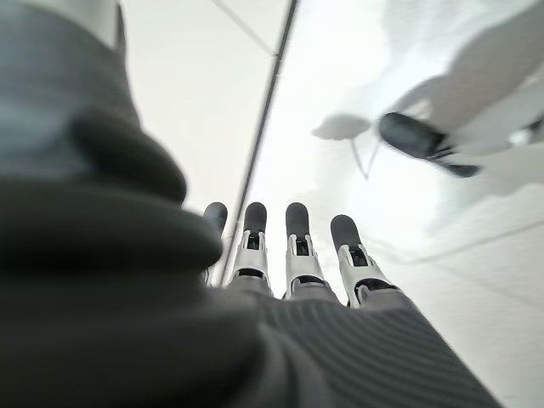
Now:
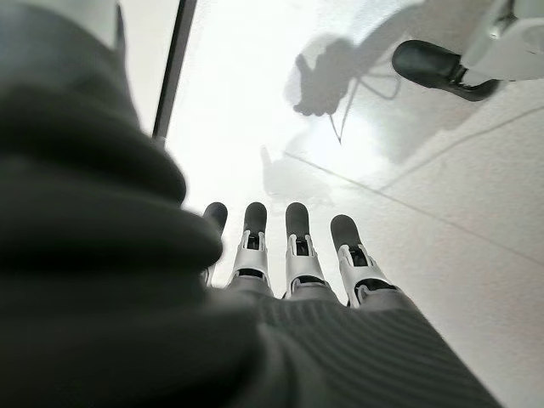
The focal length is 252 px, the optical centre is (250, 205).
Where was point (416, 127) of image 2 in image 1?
[542, 212]
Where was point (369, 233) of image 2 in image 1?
[485, 333]
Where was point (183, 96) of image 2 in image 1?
[259, 174]
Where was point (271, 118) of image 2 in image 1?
[354, 196]
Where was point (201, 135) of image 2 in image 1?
[275, 211]
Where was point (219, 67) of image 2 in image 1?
[297, 146]
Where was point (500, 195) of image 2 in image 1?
out of view
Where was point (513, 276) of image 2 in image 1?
out of view
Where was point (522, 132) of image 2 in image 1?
out of view
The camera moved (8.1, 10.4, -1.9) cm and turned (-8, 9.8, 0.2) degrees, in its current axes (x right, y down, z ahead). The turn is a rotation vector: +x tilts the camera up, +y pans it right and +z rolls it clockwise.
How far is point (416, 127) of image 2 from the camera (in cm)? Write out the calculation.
Same point in image 1: (542, 212)
Lens distortion: too large to triangulate
Depth ≈ 50.6 cm
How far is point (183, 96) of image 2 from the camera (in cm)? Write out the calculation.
Same point in image 1: (259, 174)
Lens distortion: small
Without the rotation = (259, 174) rotated by (8, -9.8, -0.2) degrees = (215, 137)
Shift in y = 137 - 96 = 41 px
Pixels from centre = 137 - 205 = -68 px
Depth = (focal length · move down - pixels from centre · move ahead) / shift = (252 · 10.4 - (-68) · (-1.9)) / 41 = (2620.8 - 129.2) / 41 = 2491.6 / 41 = 60.8 cm
